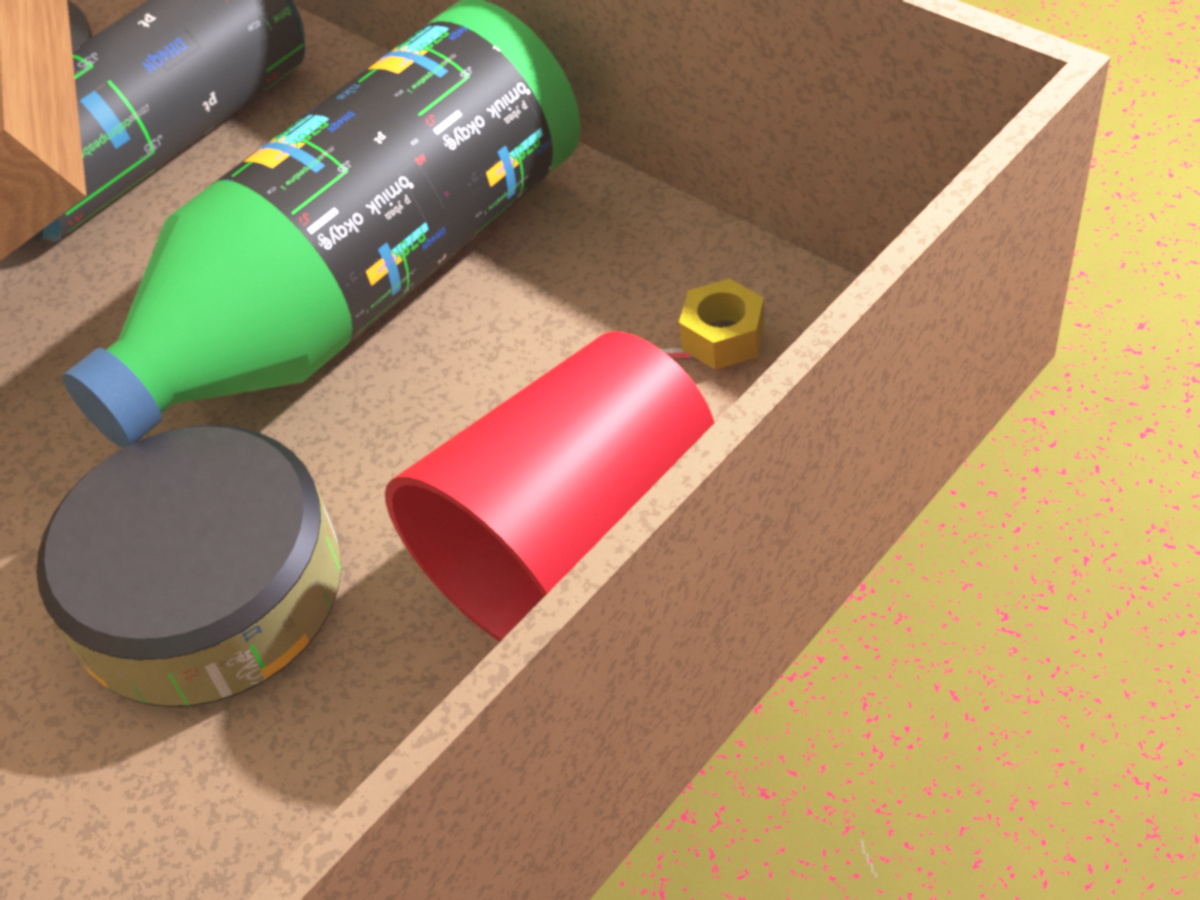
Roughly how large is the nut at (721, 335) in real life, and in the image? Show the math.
True size ≈ 3.0 cm
Edges: (721, 281), (721, 367)
Size in the image = 367 - 281 = 86 px
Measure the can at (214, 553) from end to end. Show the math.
True size ≈ 8.2 cm
Edges: (60, 631), (321, 501)
Size in the image = √((321 - 60)² + (631 - 501)²) = 292 px
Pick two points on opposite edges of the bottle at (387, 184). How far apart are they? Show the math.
True size ≈ 19.8 cm
Edges: (83, 413), (555, 59)
Size in the image = √((555 - 83)² + (413 - 59)²) = 590 px
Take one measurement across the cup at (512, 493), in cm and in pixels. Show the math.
True size ≈ 9.7 cm
Edges: (429, 577), (657, 348)
Size in the image = √((657 - 429)² + (577 - 348)²) = 323 px
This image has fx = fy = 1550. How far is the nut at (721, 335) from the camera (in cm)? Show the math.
Depth = focal length × true size / size in the image = 1550 × 3.0 / 86 = 54.1 cm
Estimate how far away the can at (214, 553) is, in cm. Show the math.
Depth = focal length × true size / size in the image = 1550 × 8.2 / 292 = 43.5 cm
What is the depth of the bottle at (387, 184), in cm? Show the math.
Depth = focal length × true size / size in the image = 1550 × 19.8 / 590 = 52.0 cm
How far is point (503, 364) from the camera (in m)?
0.533
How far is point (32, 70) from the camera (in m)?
0.511
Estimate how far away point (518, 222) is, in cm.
57.7
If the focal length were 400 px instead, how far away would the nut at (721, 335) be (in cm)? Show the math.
Depth = focal length × true size / size in the image = 400 × 3.0 / 86 = 14.0 cm
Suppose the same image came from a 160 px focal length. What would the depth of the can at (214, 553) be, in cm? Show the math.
Depth = focal length × true size / size in the image = 160 × 8.2 / 292 = 4.5 cm
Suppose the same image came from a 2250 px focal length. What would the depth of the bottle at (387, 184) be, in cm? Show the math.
Depth = focal length × true size / size in the image = 2250 × 19.8 / 590 = 75.5 cm
